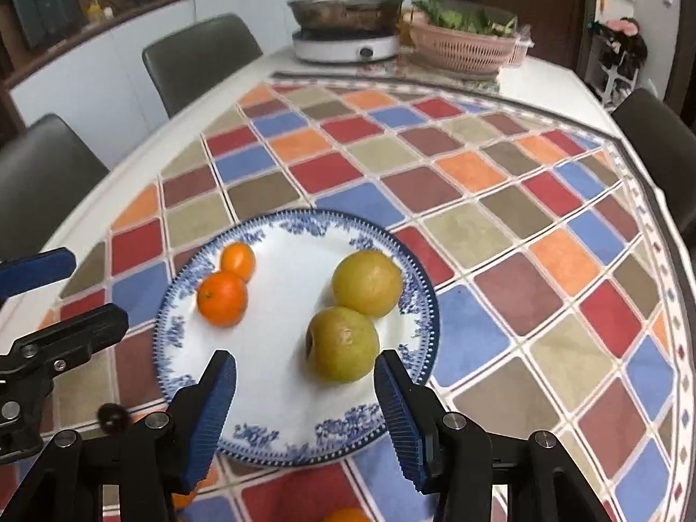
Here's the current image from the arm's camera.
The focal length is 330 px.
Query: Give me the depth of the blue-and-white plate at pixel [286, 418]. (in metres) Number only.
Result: 0.197
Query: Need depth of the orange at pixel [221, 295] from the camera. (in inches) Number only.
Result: 9.0
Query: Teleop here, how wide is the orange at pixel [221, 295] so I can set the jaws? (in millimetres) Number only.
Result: 38
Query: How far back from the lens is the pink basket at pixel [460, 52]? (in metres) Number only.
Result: 0.448
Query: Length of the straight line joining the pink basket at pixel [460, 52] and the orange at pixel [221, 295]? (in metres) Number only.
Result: 0.575
